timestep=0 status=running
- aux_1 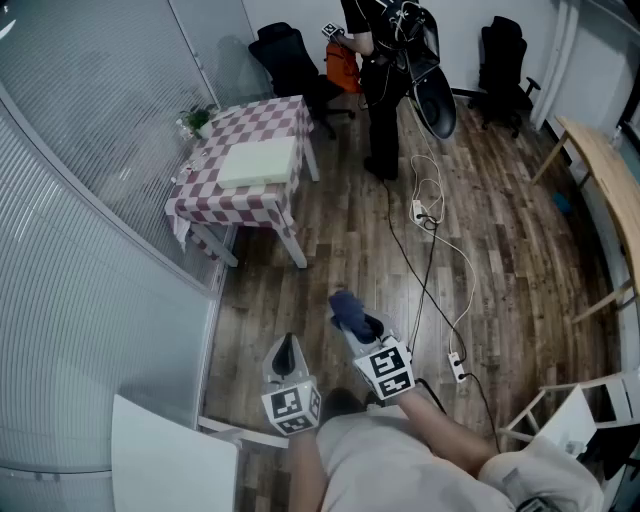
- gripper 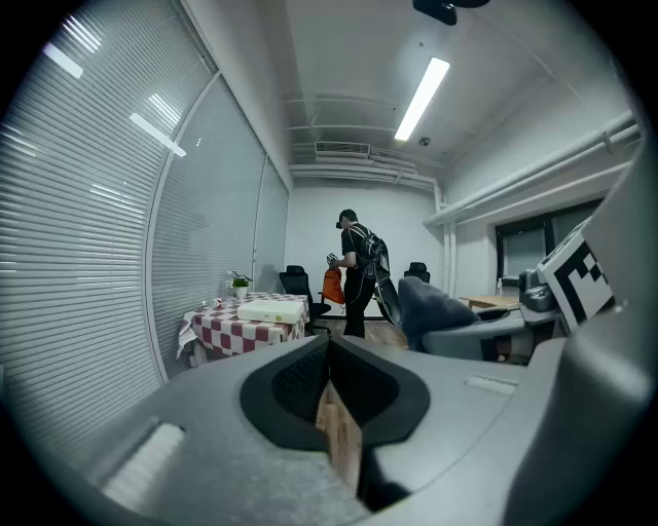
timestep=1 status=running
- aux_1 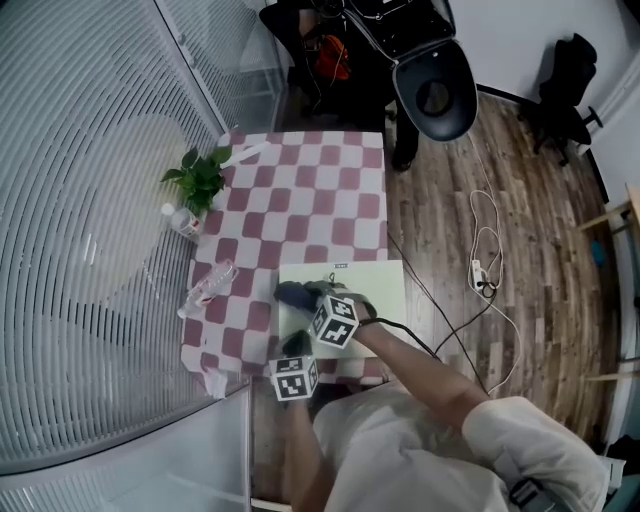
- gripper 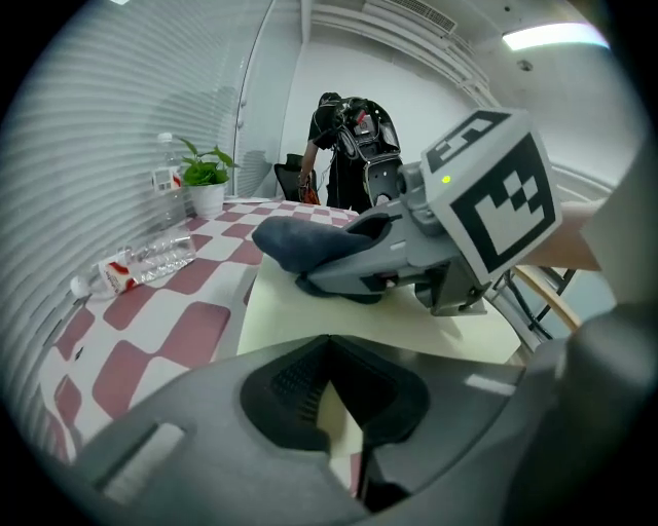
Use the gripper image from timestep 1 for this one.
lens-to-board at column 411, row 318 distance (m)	0.14
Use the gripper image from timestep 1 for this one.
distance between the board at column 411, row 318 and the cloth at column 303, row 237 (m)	0.13
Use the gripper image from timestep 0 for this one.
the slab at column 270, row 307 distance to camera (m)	0.81
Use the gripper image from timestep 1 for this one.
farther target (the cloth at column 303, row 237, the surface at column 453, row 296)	cloth at column 303, row 237
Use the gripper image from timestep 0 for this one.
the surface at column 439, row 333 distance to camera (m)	0.12
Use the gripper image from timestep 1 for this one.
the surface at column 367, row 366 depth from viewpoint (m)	0.07
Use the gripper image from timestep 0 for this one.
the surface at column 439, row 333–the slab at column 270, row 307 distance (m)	0.83
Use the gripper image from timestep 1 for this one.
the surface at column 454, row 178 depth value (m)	0.05
